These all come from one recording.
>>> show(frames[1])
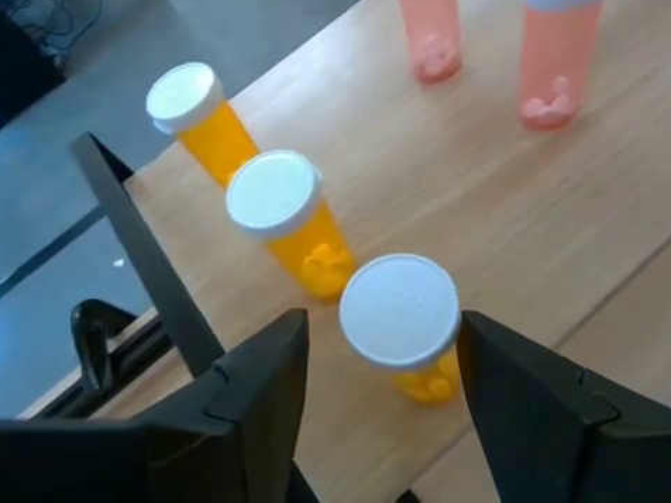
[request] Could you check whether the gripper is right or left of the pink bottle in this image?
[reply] left
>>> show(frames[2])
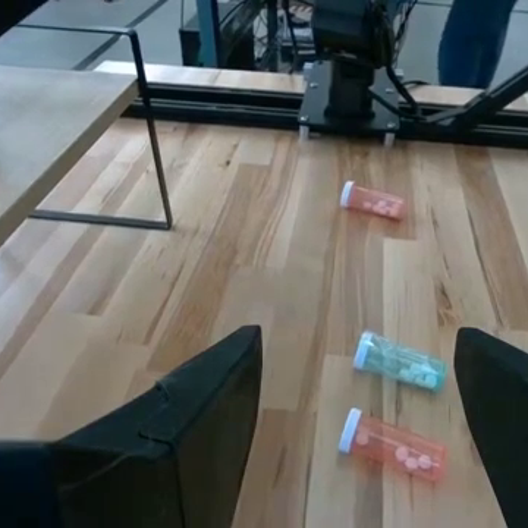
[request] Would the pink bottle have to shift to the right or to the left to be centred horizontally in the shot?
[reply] left
